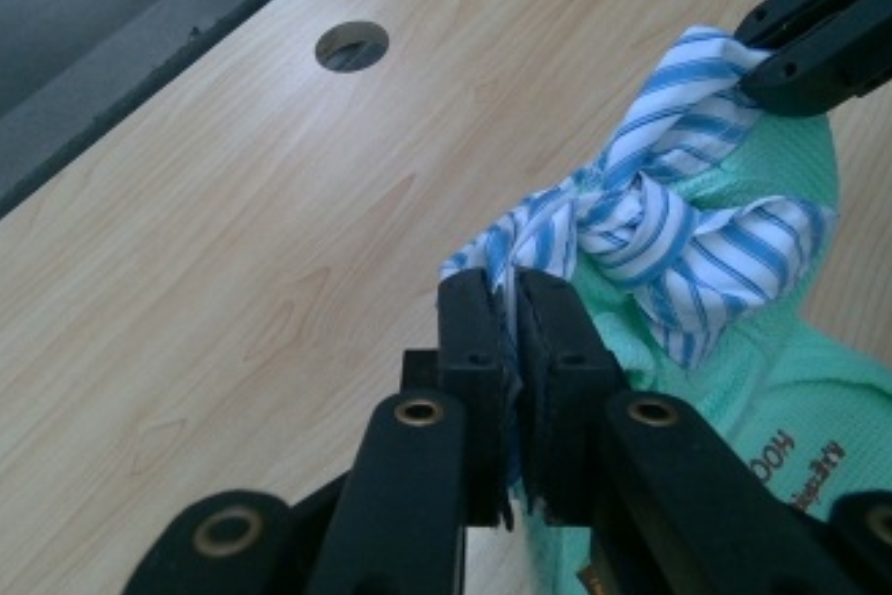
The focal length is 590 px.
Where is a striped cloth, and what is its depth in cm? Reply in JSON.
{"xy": [702, 264], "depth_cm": 12.4}
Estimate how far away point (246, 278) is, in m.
0.305
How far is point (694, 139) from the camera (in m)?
0.134
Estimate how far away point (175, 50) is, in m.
1.257
